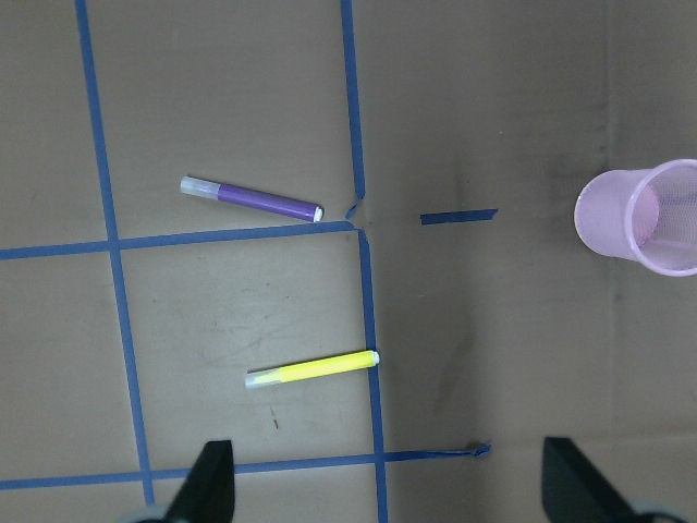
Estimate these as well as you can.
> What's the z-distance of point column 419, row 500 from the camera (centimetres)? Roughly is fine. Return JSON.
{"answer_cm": 52}
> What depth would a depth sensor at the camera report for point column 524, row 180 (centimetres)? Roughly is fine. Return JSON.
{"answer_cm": 48}
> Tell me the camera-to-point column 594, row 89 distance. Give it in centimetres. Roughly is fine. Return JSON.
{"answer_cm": 47}
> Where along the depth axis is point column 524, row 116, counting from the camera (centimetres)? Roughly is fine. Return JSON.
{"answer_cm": 47}
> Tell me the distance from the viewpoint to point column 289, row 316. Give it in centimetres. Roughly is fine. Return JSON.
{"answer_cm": 49}
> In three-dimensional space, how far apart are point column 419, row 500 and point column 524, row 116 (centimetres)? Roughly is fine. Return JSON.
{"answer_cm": 40}
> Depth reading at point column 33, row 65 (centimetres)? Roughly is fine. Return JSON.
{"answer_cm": 46}
